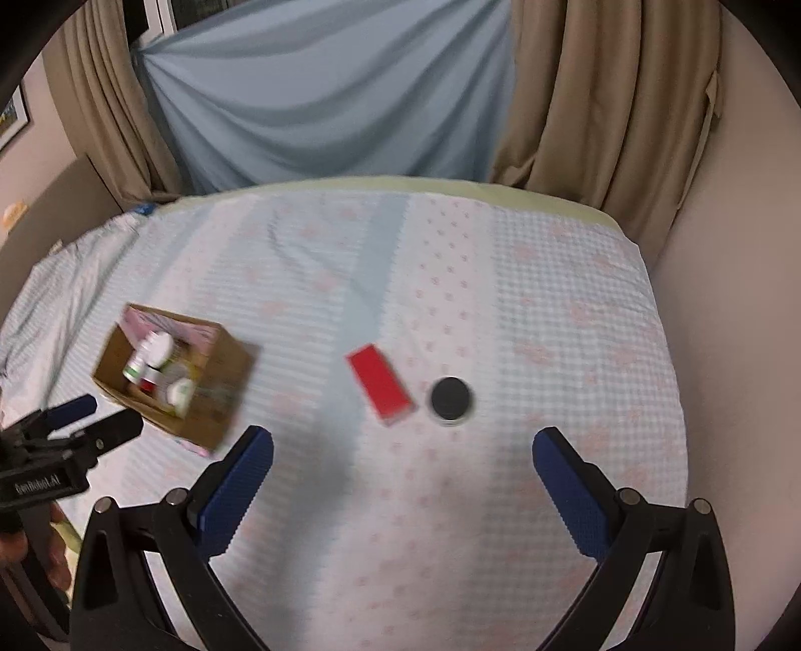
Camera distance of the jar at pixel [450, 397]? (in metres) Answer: 0.355 metres
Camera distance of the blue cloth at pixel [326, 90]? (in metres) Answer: 0.657 metres
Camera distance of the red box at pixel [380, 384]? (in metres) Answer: 0.377 metres
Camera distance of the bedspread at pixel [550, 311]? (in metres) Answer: 0.445 metres
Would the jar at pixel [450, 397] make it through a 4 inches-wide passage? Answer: Yes
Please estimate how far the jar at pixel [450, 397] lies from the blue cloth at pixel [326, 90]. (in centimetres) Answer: 89.2 centimetres
